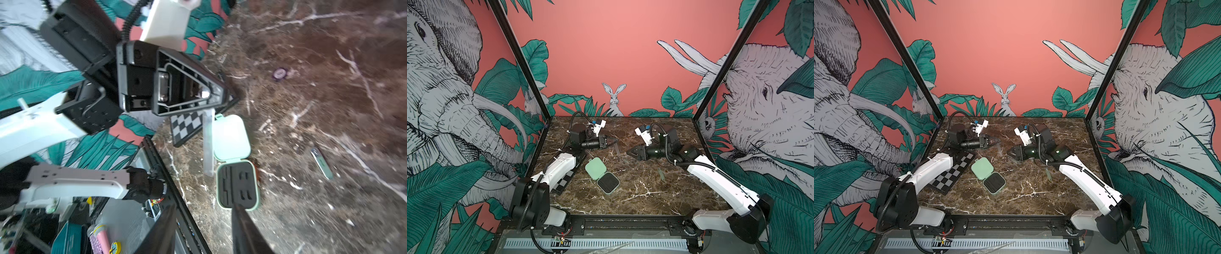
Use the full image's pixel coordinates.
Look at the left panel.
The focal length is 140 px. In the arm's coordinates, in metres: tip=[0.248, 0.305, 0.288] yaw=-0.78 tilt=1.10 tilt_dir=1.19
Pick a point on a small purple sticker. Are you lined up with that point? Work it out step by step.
Small purple sticker: at (280, 73)
Going straight down, the gripper lands at: (284, 213)
Offset right in the image ≈ 0.068 m, ignoring height (the point only appears left of the landing spot because of the viewpoint)
Offset up in the image ≈ 0.318 m
Image right, in the arm's axes = (cos(yaw), sin(yaw)) = (cos(-0.78), sin(-0.78)) = (0.711, -0.703)
Image up, in the arm's axes = (-sin(yaw), cos(yaw)) = (0.703, 0.711)
Move = offset right × image right + offset up × image up = 0.068 × (0.711, -0.703) + 0.318 × (0.703, 0.711) = (0.272, 0.178) m
Target = tip + move = (0.248, 0.305) + (0.272, 0.178) = (0.520, 0.483) m
Length of the move = √(0.272² + 0.178²) = 0.325 m
Lined up (within 0.02 m)? 0.325 ≥ 0.02, so no
